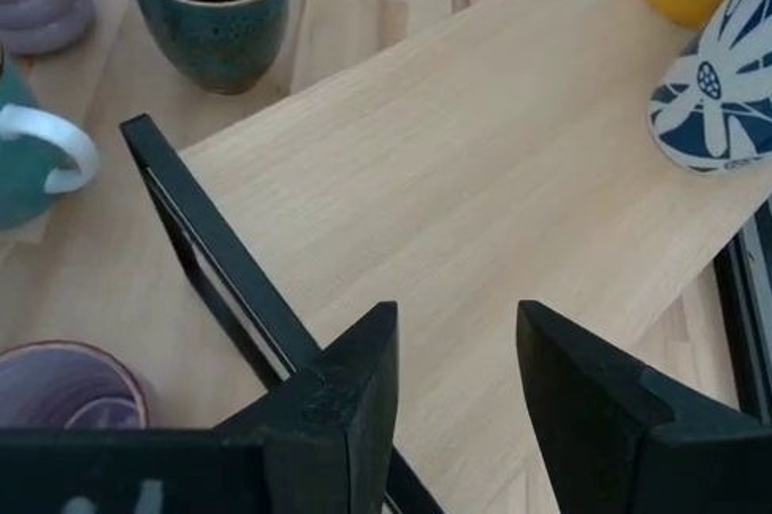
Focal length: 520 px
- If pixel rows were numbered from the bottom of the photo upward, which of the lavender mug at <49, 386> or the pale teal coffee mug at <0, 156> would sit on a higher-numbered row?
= the pale teal coffee mug
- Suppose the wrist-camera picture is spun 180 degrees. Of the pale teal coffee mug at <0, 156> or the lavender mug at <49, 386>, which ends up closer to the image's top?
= the lavender mug
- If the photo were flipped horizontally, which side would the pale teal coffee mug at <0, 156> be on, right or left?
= right
